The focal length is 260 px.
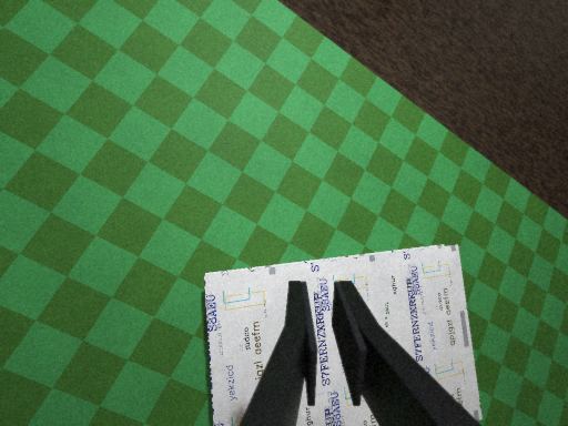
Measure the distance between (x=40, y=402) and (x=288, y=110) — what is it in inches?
11.13

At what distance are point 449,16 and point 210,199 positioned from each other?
69.45 inches

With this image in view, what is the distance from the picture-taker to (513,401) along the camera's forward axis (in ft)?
0.875

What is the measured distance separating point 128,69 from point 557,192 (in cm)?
201.6

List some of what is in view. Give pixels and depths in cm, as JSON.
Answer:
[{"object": "book", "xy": [395, 297], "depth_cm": 22.5}]

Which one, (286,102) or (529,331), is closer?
(286,102)

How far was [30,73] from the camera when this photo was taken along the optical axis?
0.187 m

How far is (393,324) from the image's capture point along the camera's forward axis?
222 mm

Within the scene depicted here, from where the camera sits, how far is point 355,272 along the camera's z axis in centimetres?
21.7

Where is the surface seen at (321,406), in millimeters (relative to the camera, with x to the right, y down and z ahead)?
(29, 150, 199)

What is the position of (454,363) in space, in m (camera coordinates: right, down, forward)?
(0.155, 0.137, 0.233)

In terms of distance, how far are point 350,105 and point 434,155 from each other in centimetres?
10.6

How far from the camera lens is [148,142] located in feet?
0.663

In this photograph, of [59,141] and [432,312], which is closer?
[59,141]

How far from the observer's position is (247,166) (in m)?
0.220

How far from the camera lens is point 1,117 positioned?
180 mm

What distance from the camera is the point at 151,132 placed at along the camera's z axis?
203 mm

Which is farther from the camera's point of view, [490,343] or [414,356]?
[490,343]
